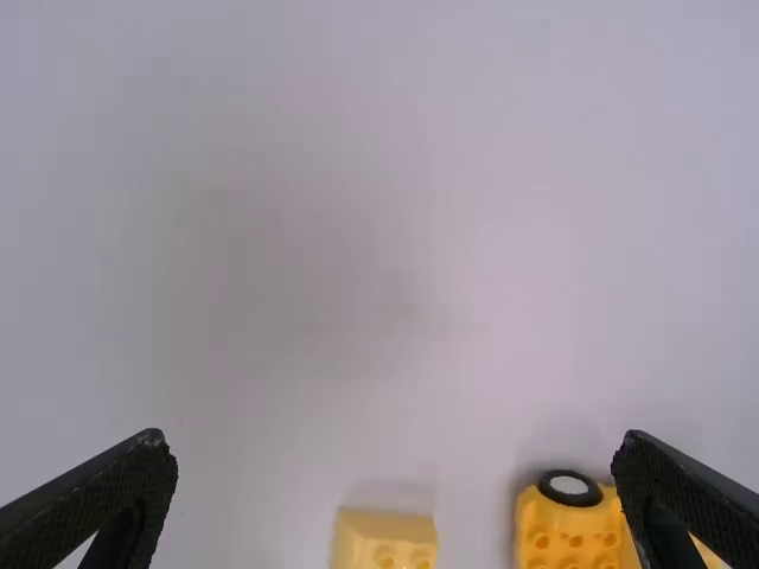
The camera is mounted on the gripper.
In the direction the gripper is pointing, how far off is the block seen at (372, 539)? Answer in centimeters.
The block seen at (372, 539): 6.7 cm.

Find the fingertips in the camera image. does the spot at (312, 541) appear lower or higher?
The spot at (312, 541) is lower in the camera image.

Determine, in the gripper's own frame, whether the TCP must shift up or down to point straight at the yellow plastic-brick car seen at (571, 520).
Move down.

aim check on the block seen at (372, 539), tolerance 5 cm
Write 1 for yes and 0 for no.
0

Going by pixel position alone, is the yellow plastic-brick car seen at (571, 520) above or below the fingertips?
The yellow plastic-brick car seen at (571, 520) appears below the fingertips in the shot.

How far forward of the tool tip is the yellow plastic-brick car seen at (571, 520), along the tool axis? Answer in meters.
0.066 m or so.

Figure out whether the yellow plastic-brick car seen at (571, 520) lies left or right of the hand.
Right, no doubt.

